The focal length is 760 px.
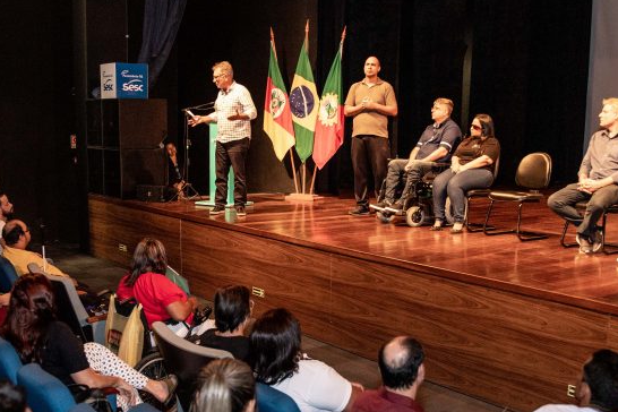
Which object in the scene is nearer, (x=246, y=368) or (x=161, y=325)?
(x=246, y=368)

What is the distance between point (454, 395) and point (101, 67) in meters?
6.08

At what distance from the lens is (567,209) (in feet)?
18.4

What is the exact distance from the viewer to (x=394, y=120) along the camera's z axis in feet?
28.3

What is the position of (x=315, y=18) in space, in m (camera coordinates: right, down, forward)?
(0.07, -2.20, 9.24)

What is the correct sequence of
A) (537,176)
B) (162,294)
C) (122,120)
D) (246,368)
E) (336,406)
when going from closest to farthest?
(246,368), (336,406), (162,294), (537,176), (122,120)

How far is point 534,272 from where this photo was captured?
15.3ft

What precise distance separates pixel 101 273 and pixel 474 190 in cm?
411

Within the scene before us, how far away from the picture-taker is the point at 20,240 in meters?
5.14

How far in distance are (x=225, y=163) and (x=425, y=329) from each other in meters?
3.56

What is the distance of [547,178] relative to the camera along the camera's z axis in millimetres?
6108

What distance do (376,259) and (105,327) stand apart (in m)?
1.82

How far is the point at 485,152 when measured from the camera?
629 centimetres

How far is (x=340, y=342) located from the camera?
18.0ft

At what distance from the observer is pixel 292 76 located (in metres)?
9.53

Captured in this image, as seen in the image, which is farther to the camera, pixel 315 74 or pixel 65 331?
pixel 315 74

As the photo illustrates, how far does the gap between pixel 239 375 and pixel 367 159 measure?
597cm

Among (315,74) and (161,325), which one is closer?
(161,325)

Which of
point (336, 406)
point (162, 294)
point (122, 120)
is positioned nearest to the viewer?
point (336, 406)

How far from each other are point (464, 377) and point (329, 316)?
1312mm

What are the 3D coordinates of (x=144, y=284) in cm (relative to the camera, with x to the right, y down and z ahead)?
(-89, 42, 408)

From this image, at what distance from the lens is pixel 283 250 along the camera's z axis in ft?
19.8

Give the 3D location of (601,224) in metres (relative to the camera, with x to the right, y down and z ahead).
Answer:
(2.10, 0.14, 5.50)
